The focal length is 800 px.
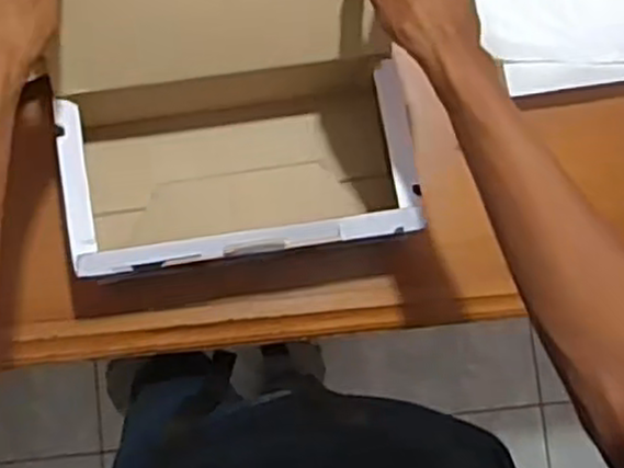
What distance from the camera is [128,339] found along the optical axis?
73.3 centimetres

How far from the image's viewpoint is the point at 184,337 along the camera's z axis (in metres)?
0.74

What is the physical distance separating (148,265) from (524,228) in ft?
0.94

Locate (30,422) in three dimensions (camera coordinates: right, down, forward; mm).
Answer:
(-491, 328, 1395)

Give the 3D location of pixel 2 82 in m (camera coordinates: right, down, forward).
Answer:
(-0.184, -0.090, 0.466)

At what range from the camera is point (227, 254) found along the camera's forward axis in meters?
0.62

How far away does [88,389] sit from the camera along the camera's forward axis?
1.43 meters

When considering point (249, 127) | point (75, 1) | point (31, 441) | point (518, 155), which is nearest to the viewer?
point (518, 155)

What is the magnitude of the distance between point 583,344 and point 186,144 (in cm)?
40.4

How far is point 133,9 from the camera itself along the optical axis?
0.62m

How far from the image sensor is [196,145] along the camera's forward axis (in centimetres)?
73.0

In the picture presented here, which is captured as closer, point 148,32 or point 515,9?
point 148,32

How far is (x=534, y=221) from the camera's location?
0.48 metres

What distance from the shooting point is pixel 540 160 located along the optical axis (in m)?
0.49

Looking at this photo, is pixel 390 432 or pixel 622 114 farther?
pixel 622 114

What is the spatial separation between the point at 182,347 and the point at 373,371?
73.5 cm

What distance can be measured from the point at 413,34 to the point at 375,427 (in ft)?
0.83

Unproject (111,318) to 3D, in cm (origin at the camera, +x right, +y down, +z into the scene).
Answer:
(-18.4, 7.7, 73.1)

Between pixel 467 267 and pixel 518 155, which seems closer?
pixel 518 155

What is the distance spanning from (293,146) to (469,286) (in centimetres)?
20.4

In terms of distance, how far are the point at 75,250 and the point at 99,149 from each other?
0.428ft

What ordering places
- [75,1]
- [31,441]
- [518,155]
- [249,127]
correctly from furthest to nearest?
[31,441] > [249,127] > [75,1] > [518,155]

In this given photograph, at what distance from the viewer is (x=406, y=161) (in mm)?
646
